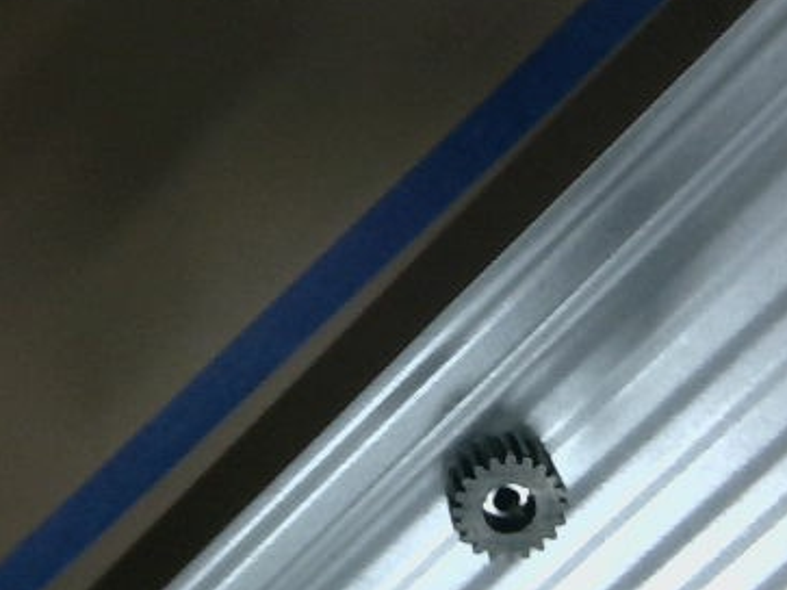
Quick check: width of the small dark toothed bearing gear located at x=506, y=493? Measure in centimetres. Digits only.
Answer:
2.1
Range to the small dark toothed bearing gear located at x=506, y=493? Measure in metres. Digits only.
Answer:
0.191
